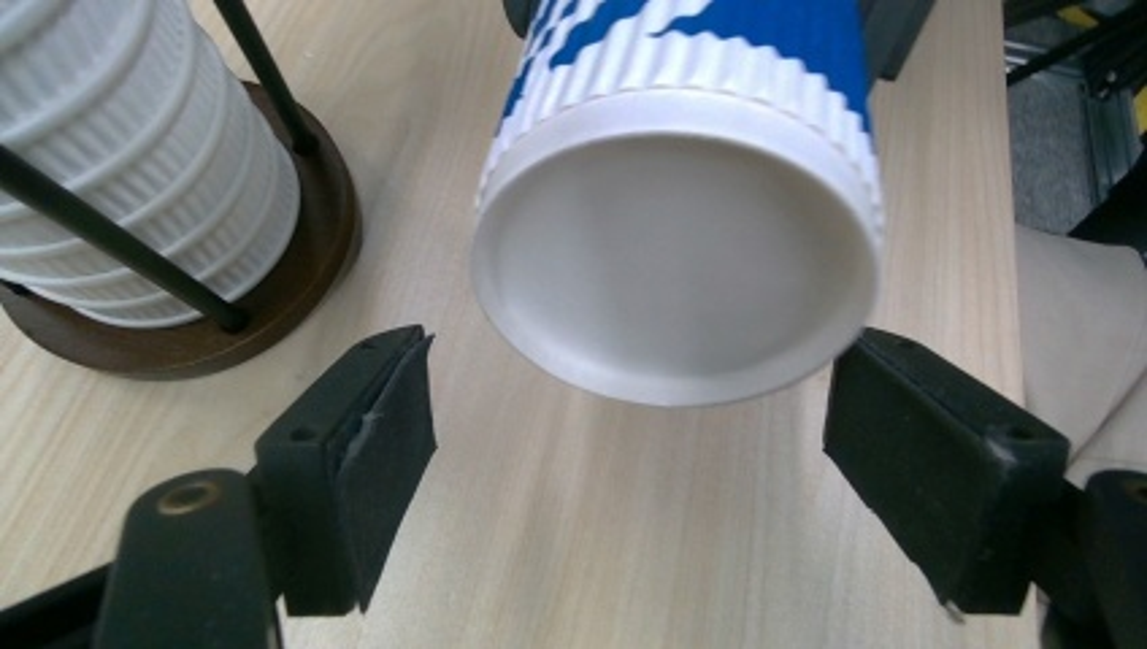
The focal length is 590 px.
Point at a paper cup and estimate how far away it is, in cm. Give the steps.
Location: (674, 258)
Edge pixels: (480, 202), (880, 202)
Size in pixels = 880 - 480 = 400 px
True size ≈ 4.9 cm
Depth = focal length * true size / size in pixels = 590 * 4.9 / 400 = 7.2 cm
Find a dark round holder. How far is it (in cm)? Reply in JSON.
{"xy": [193, 350], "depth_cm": 17.1}
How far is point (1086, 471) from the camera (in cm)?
25.6
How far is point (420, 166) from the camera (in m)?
0.21
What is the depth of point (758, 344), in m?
0.09
